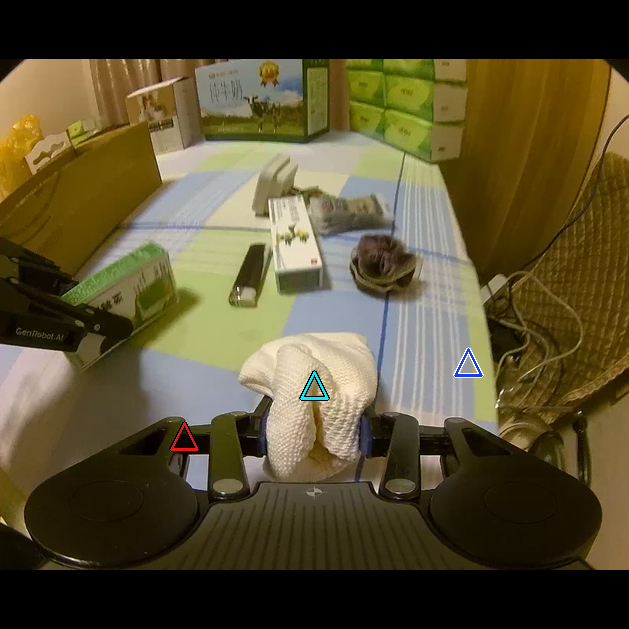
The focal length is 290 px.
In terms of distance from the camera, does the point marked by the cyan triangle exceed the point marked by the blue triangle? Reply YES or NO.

NO

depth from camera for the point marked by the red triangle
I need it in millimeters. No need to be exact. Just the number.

80

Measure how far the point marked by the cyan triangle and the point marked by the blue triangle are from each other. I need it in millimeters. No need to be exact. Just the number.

149

